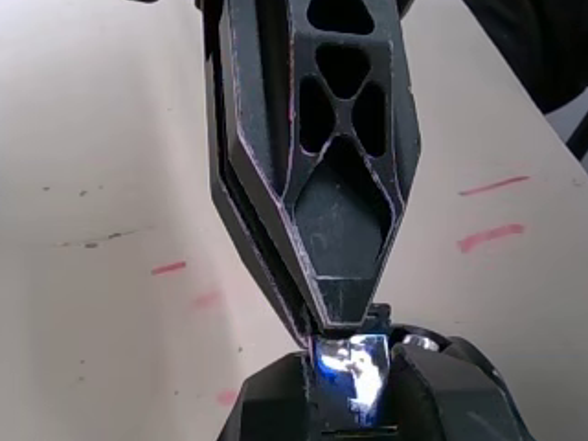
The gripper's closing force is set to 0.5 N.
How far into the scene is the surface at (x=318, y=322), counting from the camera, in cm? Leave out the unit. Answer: 10.2
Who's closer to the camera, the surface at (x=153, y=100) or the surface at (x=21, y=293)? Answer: surface at (x=21, y=293)
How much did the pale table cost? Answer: The photo doesn't show what the table cost, so I can't tell.
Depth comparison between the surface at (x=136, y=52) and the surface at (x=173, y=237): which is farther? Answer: surface at (x=136, y=52)
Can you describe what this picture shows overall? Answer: A black gripper with cut-out openings reaches down over a pale tabletop. Its tip is next to a dark object with a shiny, reflective part in the middle. The tabletop has some reddish streaks and small dark specks on it.
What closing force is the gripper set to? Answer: The gripper's closing force is set to 0.5 N.
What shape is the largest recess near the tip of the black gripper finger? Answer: Roughly a diamond
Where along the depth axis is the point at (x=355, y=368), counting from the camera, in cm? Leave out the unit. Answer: 9.8
